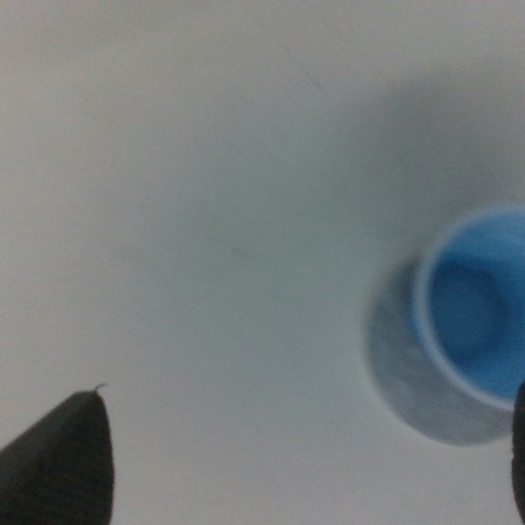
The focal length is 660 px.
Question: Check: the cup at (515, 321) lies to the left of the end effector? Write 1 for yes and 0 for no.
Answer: 0

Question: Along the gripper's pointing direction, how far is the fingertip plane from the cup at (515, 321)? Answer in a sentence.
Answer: To be level with the cup at (515, 321), the gripper must still advance 149 mm.

